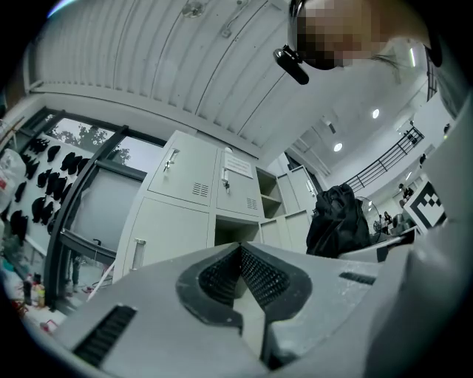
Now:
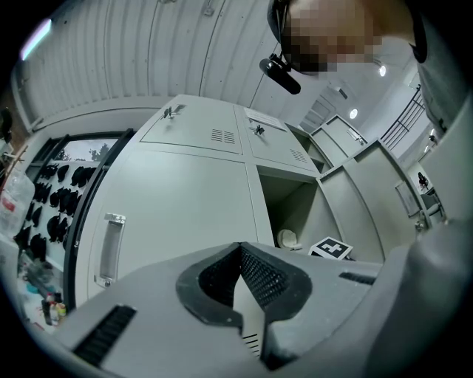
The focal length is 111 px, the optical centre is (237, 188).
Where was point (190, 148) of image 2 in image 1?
[178, 201]
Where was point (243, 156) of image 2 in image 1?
[209, 207]
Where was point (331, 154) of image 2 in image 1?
[287, 199]
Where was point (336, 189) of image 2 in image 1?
[271, 233]
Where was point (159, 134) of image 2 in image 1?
[159, 184]
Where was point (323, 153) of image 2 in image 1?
[281, 195]
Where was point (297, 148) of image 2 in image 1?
[254, 196]
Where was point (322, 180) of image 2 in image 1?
[262, 225]
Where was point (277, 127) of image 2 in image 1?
[246, 175]
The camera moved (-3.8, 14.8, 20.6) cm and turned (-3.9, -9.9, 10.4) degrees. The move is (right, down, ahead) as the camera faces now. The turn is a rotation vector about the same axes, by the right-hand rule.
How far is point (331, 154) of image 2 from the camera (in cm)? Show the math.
In image 1: (287, 199)
Lens distortion: too large to triangulate
Estimated depth ≈ 54.6 cm
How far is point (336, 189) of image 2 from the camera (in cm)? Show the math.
In image 1: (271, 233)
Lens distortion: too large to triangulate
Estimated depth ≈ 28.8 cm
